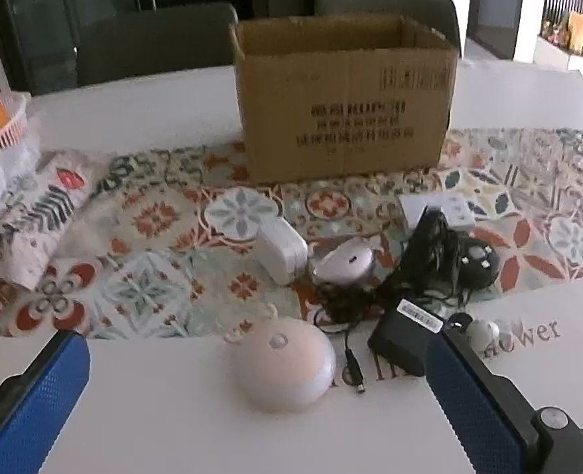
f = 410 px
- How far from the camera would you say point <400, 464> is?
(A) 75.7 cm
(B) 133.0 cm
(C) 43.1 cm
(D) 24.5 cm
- D
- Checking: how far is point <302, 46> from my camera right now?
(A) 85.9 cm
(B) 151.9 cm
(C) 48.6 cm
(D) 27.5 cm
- C
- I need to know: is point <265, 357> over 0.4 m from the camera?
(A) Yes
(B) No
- B
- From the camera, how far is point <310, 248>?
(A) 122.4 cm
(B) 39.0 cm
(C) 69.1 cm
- B
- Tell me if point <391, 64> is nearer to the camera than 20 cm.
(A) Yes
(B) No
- B
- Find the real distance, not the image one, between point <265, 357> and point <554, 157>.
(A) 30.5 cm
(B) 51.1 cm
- B
